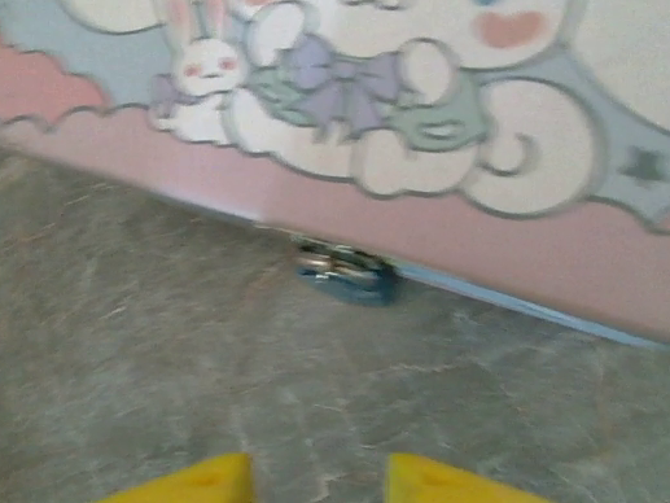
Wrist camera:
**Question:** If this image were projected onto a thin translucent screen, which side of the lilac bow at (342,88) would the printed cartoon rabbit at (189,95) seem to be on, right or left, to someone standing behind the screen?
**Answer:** right

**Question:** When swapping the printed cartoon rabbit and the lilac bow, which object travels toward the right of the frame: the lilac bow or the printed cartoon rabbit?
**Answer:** the printed cartoon rabbit

